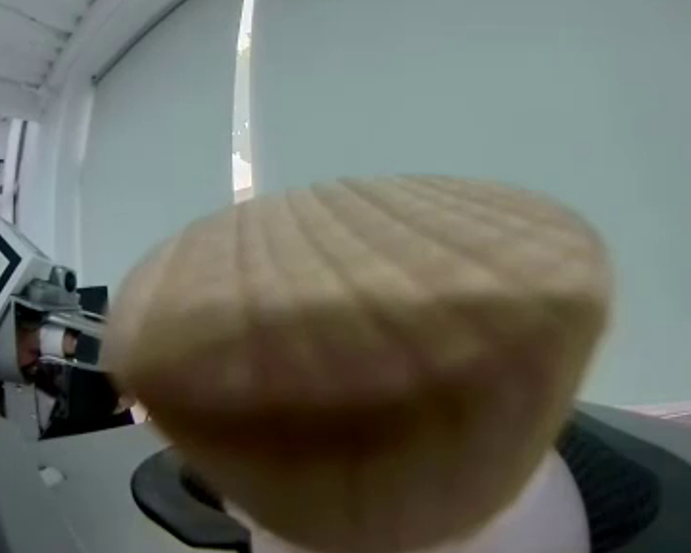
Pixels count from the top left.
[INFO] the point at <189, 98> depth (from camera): 119.9 centimetres.
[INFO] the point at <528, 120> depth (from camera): 57.0 centimetres.
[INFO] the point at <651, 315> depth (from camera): 45.5 centimetres.
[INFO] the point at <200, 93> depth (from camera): 115.4 centimetres.
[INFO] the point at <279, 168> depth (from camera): 96.0 centimetres.
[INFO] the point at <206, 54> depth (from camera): 113.8 centimetres.
